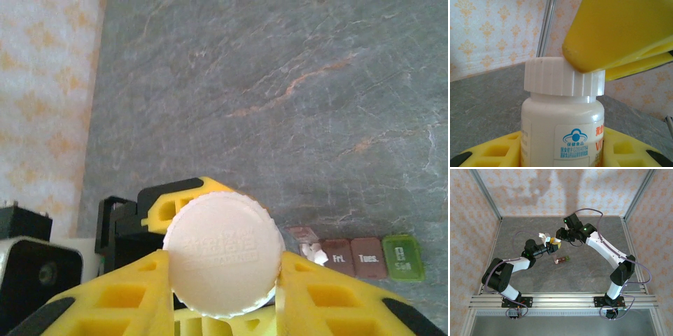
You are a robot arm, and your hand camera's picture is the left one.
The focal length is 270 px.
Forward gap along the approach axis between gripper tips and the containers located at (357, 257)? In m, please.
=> It's 0.138 m.
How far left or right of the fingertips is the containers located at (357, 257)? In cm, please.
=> 13.1 cm right or so.
